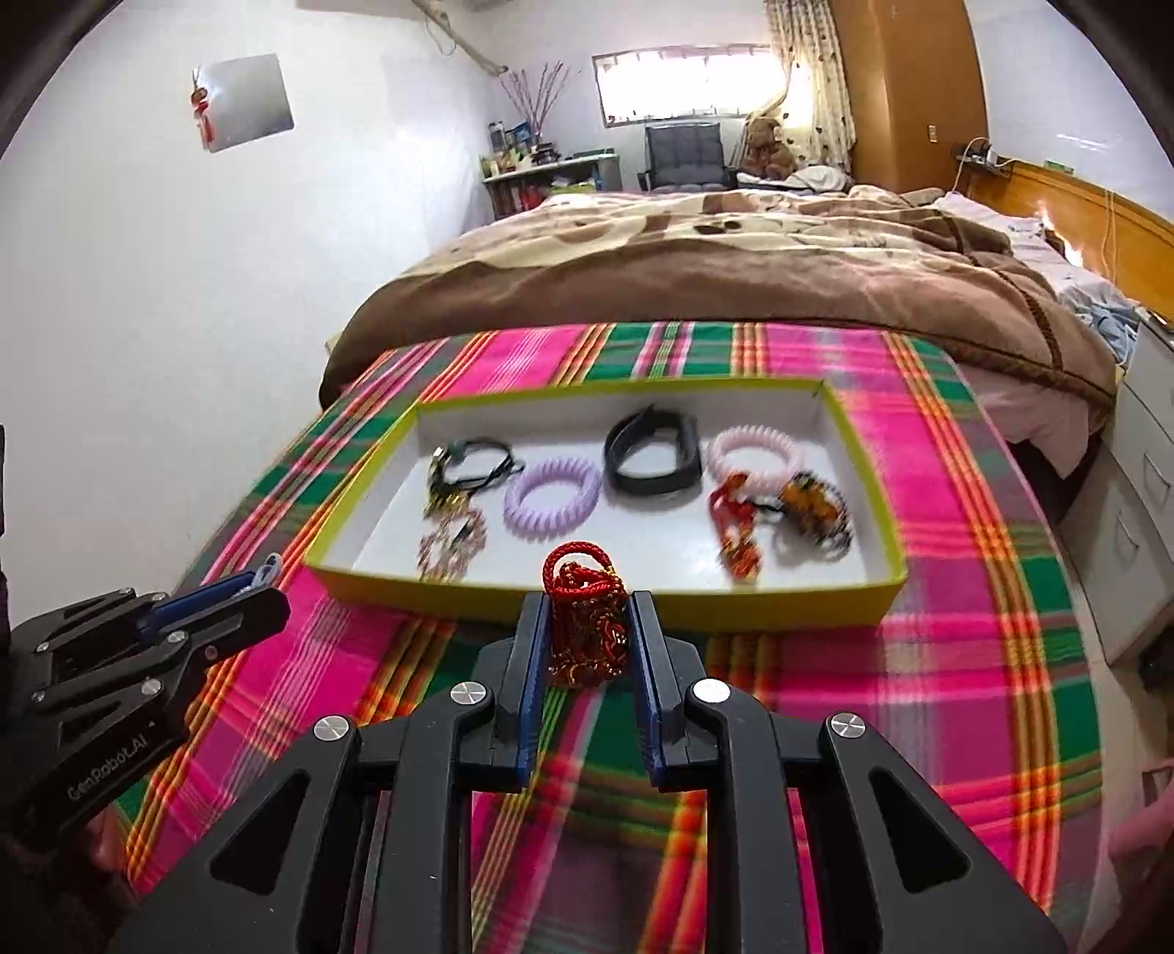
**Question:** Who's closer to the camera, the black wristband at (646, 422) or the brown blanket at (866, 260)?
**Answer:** The black wristband.

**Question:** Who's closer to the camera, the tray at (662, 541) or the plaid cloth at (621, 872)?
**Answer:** The plaid cloth.

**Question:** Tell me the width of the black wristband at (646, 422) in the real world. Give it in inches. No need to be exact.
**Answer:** About 2 inches.

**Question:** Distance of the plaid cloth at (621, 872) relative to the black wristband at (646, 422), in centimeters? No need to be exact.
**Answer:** About 23 centimeters.

